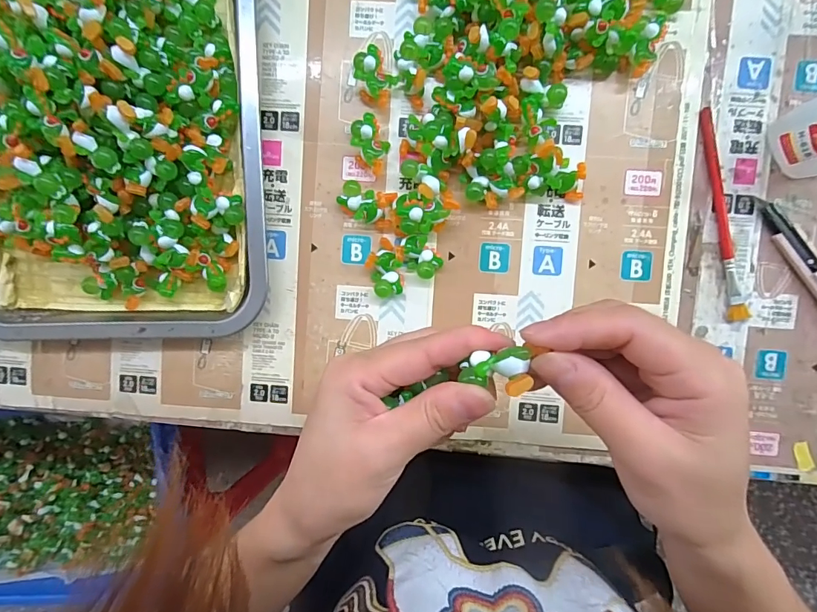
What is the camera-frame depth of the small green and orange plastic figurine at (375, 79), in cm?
28.9
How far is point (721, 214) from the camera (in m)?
0.29
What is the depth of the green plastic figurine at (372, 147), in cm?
29.3
